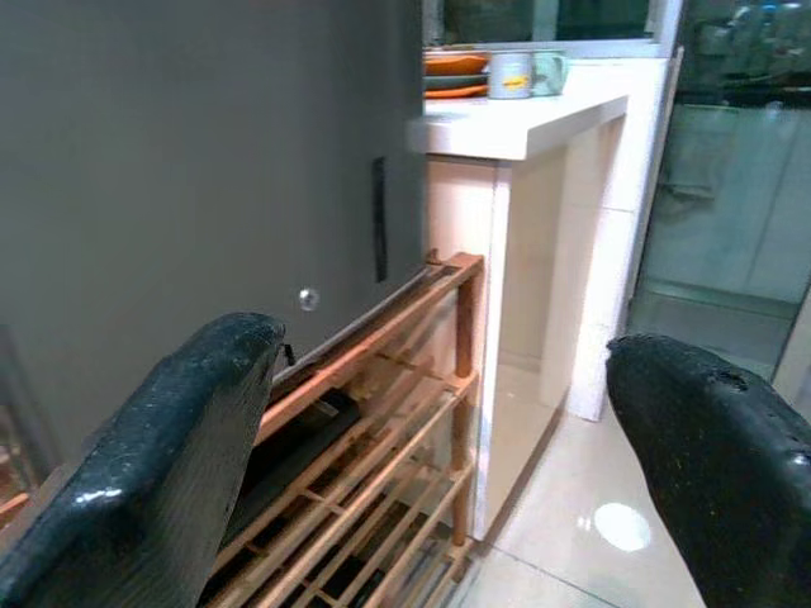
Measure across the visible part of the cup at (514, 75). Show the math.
Actual size ≈ 7.5 cm
Edges: (489, 75), (531, 75)
Apparent size = 531 − 489 = 42 px
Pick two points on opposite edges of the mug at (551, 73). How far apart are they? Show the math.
Actual size ≈ 6.3 cm
Edges: (532, 72), (566, 74)
Apparent size = √((566 − 532)² + (74 − 72)²) = 34 px
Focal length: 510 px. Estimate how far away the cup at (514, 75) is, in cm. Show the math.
Distance from the camera = focal length × actual size / apparent size = 510 × 7.5 / 42 = 91.1 cm
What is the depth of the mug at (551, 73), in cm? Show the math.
Distance from the camera = focal length × actual size / apparent size = 510 × 6.3 / 34 = 94.5 cm
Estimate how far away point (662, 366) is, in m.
0.08
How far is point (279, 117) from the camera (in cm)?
37.7
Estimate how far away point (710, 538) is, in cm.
7.4
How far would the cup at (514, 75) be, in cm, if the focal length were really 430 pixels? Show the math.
Distance from the camera = focal length × actual size / apparent size = 430 × 7.5 / 42 = 76.8 cm
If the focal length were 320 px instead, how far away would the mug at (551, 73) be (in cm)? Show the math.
Distance from the camera = focal length × actual size / apparent size = 320 × 6.3 / 34 = 59.3 cm
